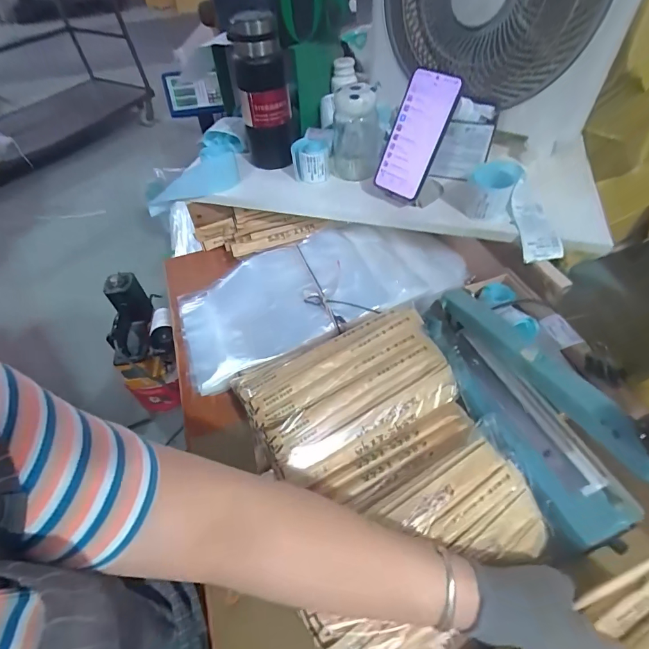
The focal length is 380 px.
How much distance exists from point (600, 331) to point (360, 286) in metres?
1.17

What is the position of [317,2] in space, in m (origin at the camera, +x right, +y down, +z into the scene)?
(-0.011, -0.494, 0.581)

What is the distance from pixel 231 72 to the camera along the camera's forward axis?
626 millimetres

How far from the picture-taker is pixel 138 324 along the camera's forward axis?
0.96 metres

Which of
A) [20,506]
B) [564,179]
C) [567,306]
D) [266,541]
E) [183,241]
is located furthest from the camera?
[567,306]

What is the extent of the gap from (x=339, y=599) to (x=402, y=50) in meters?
0.79

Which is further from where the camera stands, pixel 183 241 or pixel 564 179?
pixel 183 241

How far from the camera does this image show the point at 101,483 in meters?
0.21

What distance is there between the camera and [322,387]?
0.44 metres

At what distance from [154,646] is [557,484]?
406 mm

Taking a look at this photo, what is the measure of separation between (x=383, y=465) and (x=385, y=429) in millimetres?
39

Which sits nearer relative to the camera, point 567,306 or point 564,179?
point 564,179

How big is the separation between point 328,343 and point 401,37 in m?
0.56

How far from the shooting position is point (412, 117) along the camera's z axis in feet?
1.77

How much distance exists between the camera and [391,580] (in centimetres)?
28.1

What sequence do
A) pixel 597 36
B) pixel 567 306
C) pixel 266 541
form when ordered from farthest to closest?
pixel 567 306 > pixel 597 36 > pixel 266 541

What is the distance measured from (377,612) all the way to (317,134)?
0.68 meters

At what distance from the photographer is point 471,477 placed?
14.51 inches

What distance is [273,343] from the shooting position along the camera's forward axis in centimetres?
53.9

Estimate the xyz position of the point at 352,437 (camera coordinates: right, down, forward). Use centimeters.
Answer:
(3.1, 12.4, 41.8)

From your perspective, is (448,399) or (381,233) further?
(381,233)

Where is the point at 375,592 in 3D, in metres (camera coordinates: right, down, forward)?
(0.038, 0.198, 0.280)

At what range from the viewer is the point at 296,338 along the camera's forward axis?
0.54 m
